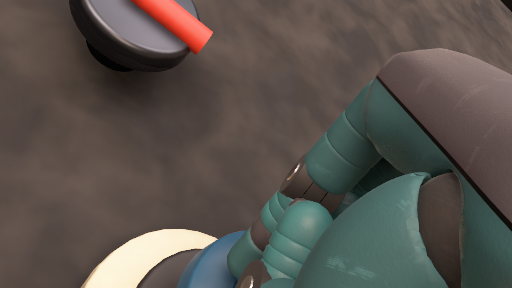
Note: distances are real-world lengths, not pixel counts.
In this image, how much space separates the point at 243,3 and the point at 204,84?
0.100 meters

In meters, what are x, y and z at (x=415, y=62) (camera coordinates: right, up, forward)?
(0.037, 0.019, 0.113)

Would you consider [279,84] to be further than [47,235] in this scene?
Yes

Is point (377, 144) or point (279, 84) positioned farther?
point (279, 84)

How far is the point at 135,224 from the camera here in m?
0.244

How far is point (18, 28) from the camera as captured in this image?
0.256 m

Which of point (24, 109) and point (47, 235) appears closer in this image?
point (47, 235)

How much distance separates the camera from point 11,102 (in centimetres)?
23.5

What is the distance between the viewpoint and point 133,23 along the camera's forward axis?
0.810 ft

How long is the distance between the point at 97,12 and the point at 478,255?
0.707 feet

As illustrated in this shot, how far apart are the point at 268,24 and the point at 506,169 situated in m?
0.336

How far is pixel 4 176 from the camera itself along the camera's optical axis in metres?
0.218

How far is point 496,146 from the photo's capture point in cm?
7.4

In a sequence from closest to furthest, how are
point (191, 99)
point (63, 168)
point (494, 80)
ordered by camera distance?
point (494, 80), point (63, 168), point (191, 99)

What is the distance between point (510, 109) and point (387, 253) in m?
0.031

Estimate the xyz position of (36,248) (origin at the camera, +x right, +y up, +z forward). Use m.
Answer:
(-0.095, -0.045, 0.212)

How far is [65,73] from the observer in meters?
0.260

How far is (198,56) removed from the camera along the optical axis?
0.326 meters

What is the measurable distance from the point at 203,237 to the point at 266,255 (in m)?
0.119

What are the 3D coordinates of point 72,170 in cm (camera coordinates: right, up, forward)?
(-8.9, -1.3, 23.7)

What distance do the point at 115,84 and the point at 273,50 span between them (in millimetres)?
143

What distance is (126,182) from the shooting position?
0.252 metres

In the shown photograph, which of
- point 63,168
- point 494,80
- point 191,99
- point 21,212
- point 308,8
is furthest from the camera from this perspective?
point 308,8
